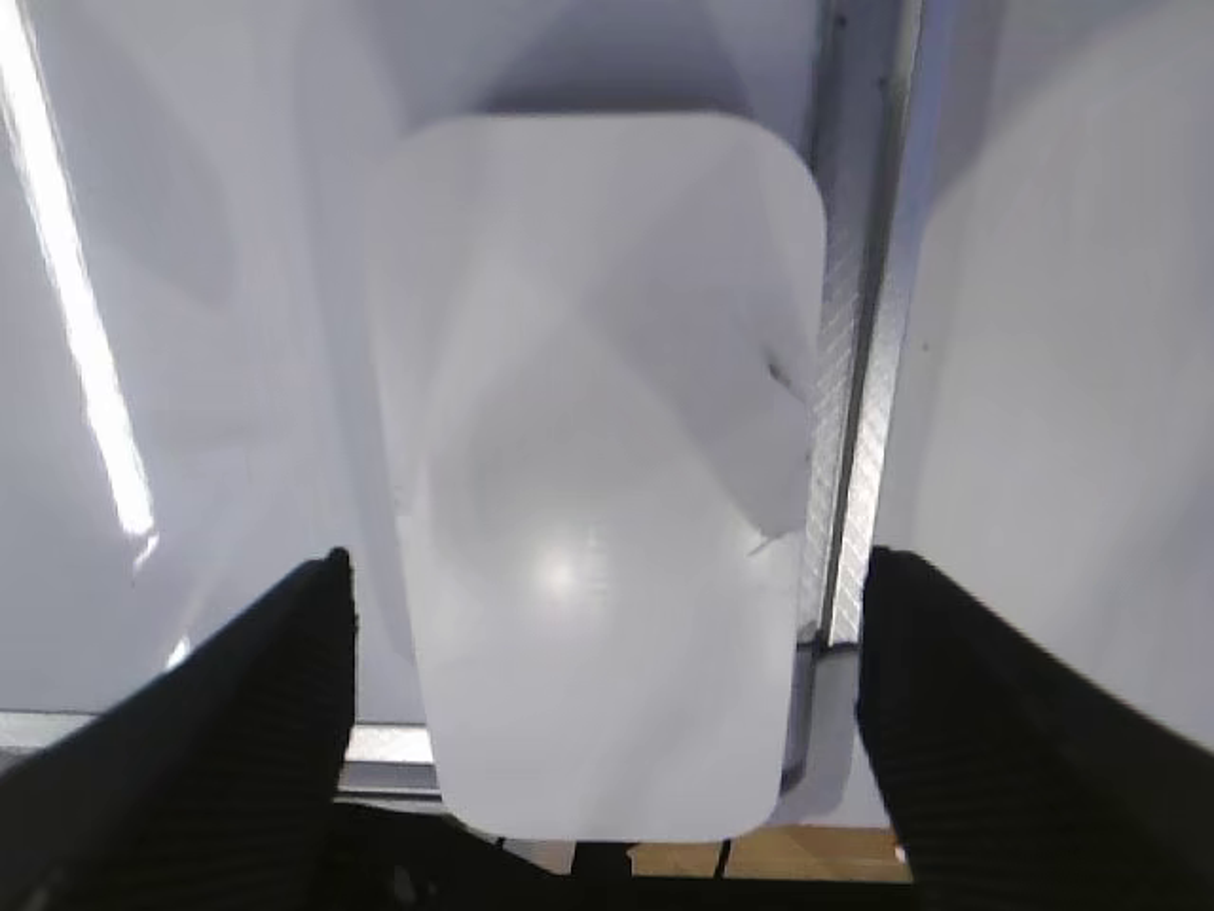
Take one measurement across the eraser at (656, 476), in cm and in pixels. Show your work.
Physical size ≈ 5.9 cm
Opposite edges: (395, 476), (807, 476)
Apparent size = 807 − 395 = 412 px
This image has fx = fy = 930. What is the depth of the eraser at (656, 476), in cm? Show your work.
Distance = focal length × physical size / apparent size = 930 × 5.9 / 412 = 13.3 cm
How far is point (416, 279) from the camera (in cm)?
12.5
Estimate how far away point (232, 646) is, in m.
0.092
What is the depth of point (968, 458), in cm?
17.8
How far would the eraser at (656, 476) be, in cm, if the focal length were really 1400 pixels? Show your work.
Distance = focal length × physical size / apparent size = 1400 × 5.9 / 412 = 20.0 cm
